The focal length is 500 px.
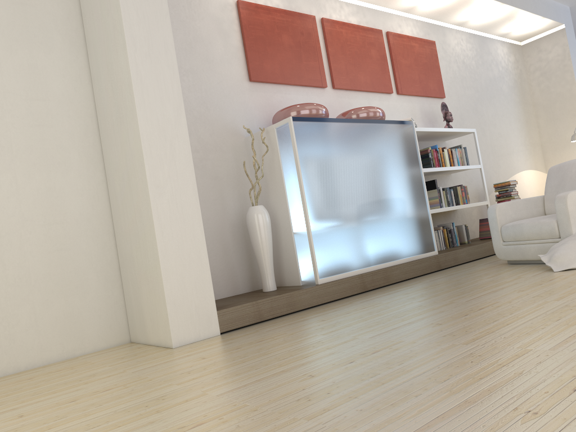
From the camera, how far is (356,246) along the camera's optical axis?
14.3ft

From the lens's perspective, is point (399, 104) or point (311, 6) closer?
point (311, 6)

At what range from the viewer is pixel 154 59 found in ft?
11.1

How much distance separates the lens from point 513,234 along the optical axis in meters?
4.47

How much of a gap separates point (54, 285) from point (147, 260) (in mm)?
708

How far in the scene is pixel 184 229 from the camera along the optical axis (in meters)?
3.33

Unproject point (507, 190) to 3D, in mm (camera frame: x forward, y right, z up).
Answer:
(6753, 2974, 339)

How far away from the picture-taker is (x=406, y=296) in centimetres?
370

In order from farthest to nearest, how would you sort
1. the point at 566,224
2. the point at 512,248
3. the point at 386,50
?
the point at 386,50, the point at 512,248, the point at 566,224

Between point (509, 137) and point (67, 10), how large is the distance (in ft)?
21.5

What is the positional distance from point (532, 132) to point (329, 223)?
5.73m

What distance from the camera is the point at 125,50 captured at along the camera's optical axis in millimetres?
3281

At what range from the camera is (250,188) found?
458cm

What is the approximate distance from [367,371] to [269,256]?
2.25 m

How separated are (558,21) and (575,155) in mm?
2136

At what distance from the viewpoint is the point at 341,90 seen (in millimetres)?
5542

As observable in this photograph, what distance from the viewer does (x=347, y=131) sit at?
4506 mm

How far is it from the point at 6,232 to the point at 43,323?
655 millimetres

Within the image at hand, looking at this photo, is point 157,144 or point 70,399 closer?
point 70,399

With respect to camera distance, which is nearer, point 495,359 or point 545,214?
point 495,359

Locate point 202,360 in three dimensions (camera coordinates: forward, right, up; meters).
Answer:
(2.66, -0.45, -0.77)

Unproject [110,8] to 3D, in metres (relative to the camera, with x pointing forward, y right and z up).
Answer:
(3.41, -1.21, 1.42)

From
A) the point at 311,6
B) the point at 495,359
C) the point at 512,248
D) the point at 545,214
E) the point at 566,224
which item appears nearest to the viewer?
the point at 495,359
